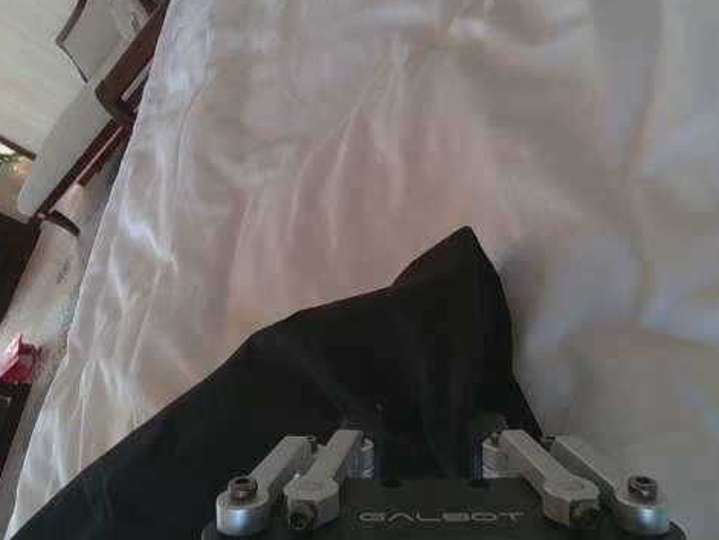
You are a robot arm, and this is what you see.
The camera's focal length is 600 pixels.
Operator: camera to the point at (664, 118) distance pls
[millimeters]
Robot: Roughly 248 mm.
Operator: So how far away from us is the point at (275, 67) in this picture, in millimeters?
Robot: Roughly 616 mm.
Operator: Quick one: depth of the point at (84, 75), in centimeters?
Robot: Roughly 376.7 cm.
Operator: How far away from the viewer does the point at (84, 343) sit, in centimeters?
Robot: Roughly 68.3 cm.
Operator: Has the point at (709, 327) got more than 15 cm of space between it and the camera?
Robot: Yes.
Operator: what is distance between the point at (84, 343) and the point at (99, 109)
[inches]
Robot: Roughly 115.5 in.
